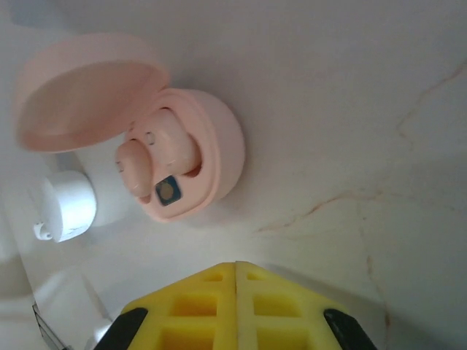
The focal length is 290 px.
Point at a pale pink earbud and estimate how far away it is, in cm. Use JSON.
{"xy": [137, 166], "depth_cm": 10.4}
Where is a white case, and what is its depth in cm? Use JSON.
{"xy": [68, 206], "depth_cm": 18.0}
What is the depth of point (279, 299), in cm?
7.1
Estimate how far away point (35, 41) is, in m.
0.206
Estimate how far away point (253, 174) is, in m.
0.094
